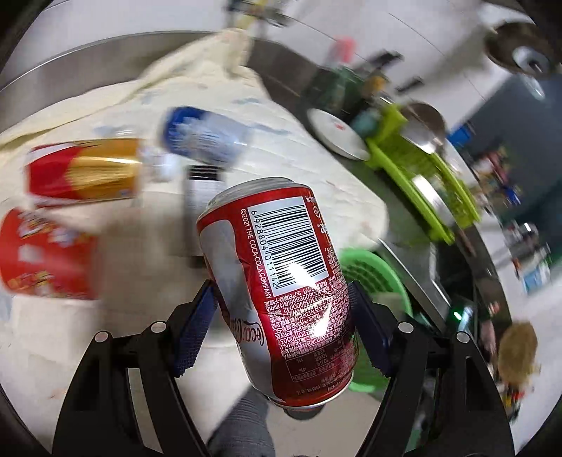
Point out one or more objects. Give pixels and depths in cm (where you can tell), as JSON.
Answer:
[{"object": "black box", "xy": [198, 190], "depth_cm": 22.7}, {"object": "blue can", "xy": [203, 137], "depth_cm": 22.8}, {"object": "cream quilt", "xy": [288, 154], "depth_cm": 37.2}, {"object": "red-gold bottle", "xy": [84, 172]}, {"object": "red cola can", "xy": [281, 291], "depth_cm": 8.4}, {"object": "red cup", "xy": [46, 253]}]

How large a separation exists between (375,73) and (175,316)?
0.888 meters

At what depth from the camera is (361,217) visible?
0.376 meters

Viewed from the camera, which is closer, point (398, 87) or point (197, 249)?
point (197, 249)

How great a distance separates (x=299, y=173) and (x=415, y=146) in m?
0.296

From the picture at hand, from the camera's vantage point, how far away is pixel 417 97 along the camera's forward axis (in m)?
0.571

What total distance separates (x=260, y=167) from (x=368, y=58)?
69.5 cm

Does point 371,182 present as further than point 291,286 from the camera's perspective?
Yes

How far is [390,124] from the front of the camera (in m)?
0.451

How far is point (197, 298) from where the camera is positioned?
93mm

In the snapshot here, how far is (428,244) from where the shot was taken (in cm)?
52.4

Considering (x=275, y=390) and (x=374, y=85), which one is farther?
(x=374, y=85)

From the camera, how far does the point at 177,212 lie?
0.727ft

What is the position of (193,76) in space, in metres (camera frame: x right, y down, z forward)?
(-0.204, -0.342, 0.373)

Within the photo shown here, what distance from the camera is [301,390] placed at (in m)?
0.078

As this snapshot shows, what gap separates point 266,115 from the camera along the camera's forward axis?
41.3 centimetres

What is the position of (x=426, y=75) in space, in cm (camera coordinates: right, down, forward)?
(51.3, -54.4, 50.1)

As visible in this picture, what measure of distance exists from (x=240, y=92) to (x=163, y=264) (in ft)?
1.368
